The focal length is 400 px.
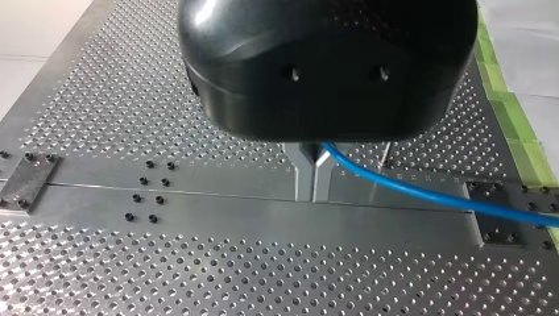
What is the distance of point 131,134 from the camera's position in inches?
24.19

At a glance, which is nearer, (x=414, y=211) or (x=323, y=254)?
(x=323, y=254)

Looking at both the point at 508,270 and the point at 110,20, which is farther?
the point at 110,20

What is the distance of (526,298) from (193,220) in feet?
1.332

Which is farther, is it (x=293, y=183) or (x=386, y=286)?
(x=293, y=183)

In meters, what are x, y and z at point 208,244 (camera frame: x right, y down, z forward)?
(-0.092, 0.091, 0.493)

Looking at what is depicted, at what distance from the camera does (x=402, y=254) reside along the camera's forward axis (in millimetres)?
493

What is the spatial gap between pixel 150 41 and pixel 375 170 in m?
0.506

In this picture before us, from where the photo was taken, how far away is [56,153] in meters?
0.584

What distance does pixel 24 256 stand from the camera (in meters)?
0.479

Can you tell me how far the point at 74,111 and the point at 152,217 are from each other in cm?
26.3

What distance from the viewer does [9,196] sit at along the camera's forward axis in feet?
1.722

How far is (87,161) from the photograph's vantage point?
57.6cm

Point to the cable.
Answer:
(422, 194)

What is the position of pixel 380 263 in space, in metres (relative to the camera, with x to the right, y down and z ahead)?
(0.115, 0.112, 0.481)

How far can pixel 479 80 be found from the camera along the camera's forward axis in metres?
0.723

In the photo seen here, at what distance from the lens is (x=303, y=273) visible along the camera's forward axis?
47.1cm

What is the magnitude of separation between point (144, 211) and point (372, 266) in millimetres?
298
